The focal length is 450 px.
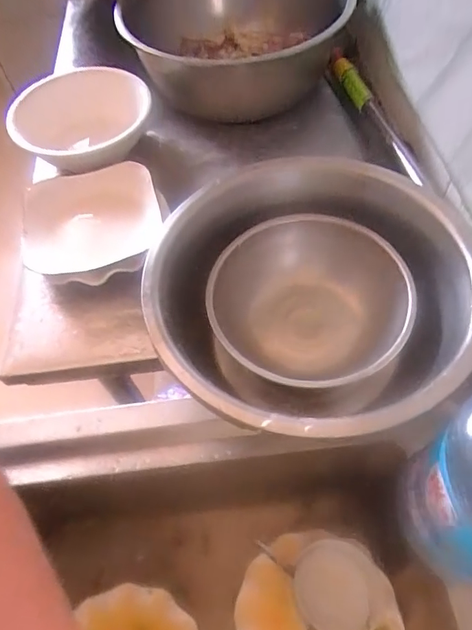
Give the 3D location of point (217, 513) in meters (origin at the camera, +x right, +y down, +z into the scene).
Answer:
(-0.029, 0.302, 0.688)

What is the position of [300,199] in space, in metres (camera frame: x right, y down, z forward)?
(0.081, -0.146, 0.570)

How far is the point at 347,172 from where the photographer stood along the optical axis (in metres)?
0.518

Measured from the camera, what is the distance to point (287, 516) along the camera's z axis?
0.670 m

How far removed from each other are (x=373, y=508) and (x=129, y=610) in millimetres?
365

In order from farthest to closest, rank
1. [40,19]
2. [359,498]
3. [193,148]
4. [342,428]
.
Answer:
1. [40,19]
2. [193,148]
3. [359,498]
4. [342,428]

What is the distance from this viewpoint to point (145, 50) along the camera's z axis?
0.689m

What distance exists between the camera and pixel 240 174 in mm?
560

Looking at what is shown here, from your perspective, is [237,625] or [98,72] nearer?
[237,625]

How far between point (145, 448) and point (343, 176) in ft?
1.261

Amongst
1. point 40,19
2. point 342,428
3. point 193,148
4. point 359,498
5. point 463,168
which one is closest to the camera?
point 342,428

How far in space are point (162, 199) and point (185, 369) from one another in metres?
0.331

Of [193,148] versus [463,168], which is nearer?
[463,168]

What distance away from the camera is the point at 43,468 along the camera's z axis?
1.636 ft

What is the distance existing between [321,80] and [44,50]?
0.762 metres

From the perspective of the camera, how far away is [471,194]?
54.2cm

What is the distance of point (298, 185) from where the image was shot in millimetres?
551

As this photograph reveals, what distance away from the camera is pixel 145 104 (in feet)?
2.347

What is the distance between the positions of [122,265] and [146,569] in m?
0.447

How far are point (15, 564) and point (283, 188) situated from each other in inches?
18.26

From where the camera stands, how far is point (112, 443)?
50.5 cm

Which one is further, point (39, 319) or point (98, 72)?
point (98, 72)

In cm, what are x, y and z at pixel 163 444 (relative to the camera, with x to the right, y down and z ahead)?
(-8.1, 14.6, 50.5)
